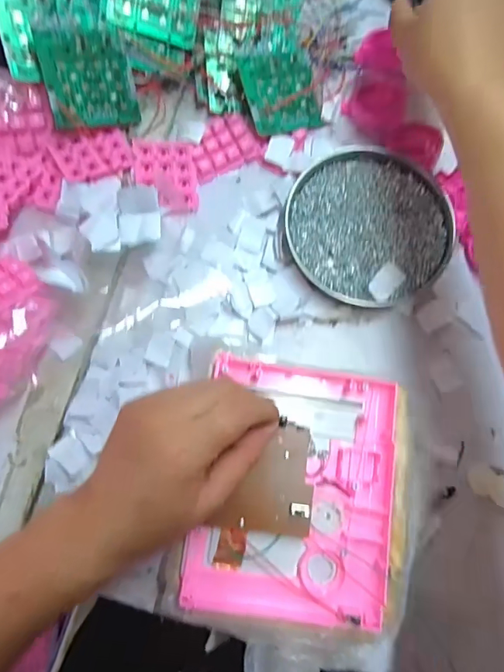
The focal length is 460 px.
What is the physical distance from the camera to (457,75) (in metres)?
0.28

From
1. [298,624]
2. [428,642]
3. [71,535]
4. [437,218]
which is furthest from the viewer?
[437,218]

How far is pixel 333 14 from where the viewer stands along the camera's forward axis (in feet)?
1.39

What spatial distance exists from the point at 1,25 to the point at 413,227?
0.35 m

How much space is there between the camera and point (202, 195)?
0.39m

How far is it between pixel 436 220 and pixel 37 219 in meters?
0.33

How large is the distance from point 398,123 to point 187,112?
186mm

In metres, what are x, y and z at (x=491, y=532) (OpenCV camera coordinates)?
(0.179, 0.147, 0.340)

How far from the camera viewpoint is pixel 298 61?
40.1 cm

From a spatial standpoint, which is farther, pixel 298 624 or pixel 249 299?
pixel 249 299

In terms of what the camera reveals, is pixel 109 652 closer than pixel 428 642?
No

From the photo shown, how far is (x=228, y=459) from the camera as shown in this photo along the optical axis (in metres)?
0.26

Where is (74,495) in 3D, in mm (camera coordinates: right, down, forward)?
(-106, 95, 271)

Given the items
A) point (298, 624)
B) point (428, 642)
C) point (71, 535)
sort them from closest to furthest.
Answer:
point (71, 535), point (298, 624), point (428, 642)

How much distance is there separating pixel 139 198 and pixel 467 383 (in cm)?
29.7

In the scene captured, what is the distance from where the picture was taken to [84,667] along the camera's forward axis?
1.365ft

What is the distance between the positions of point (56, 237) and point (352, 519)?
0.31 meters

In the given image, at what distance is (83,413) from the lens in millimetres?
349

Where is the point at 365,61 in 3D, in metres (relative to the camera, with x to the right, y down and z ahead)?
(0.102, -0.247, 0.410)

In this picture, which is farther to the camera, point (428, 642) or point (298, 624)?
point (428, 642)

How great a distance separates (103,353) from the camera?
36.1 centimetres

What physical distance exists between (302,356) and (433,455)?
12.8 centimetres

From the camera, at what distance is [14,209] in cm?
36.2
